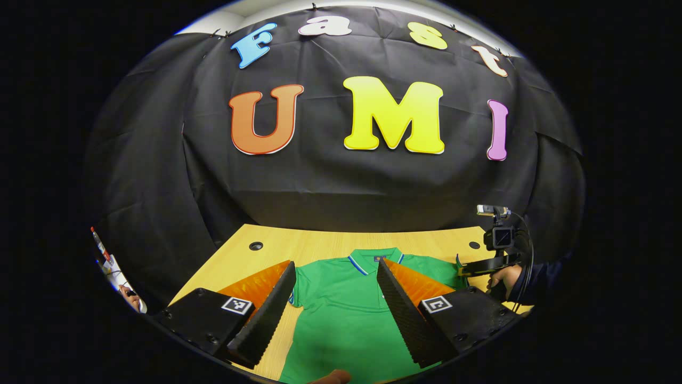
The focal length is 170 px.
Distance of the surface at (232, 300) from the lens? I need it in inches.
2.4 inches
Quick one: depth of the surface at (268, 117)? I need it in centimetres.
52.2 centimetres
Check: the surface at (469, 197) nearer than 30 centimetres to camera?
no
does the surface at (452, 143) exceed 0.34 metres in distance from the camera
yes
